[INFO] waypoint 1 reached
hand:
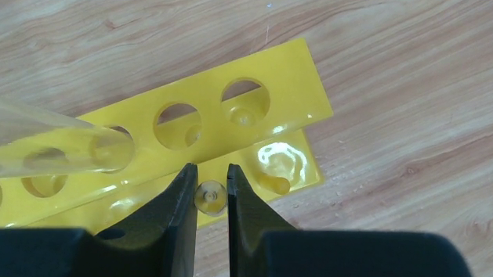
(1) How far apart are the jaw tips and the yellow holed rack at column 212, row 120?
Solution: 2.5 cm
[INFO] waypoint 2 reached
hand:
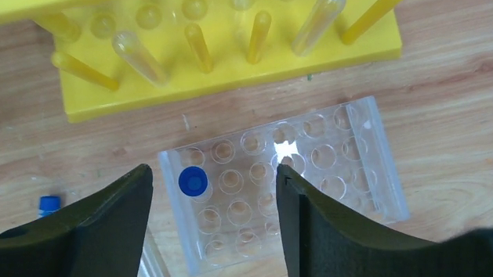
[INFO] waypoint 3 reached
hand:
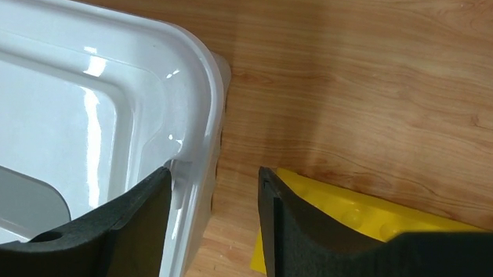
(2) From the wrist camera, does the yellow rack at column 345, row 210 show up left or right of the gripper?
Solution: right
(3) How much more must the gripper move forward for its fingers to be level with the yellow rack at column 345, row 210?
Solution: 4.9 cm
